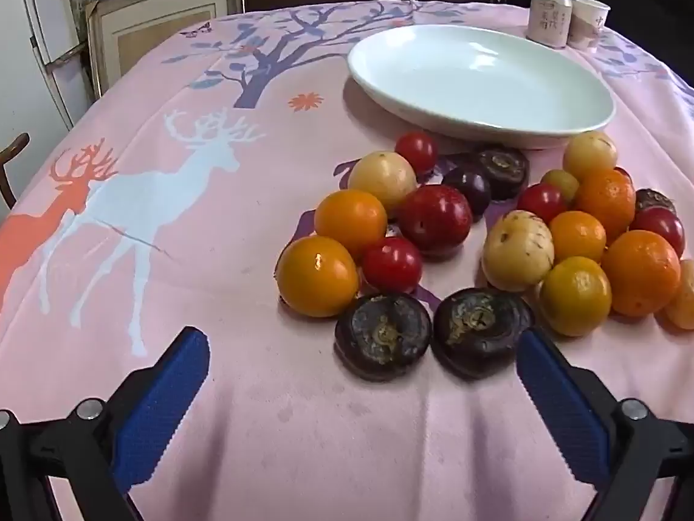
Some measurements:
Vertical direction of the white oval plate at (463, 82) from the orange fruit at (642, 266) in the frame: up
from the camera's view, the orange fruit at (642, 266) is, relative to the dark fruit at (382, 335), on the right.
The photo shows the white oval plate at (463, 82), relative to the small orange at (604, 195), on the left.
